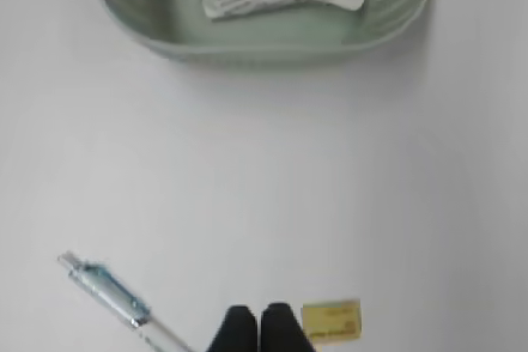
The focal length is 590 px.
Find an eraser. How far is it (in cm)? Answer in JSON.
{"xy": [332, 320], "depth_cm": 33.7}
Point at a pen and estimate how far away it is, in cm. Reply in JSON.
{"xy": [127, 310], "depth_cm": 33.3}
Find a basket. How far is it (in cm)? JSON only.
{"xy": [265, 48], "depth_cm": 26.2}
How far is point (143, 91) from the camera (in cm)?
33.3
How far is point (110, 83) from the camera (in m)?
0.331
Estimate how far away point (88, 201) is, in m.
0.336
